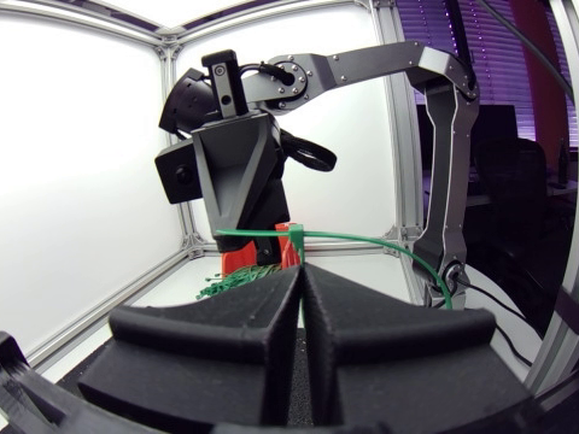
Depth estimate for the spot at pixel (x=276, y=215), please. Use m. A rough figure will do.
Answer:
about 0.19 m
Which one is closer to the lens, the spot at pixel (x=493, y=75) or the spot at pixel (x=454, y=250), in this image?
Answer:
the spot at pixel (x=454, y=250)
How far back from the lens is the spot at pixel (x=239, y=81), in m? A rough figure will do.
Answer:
about 0.16 m
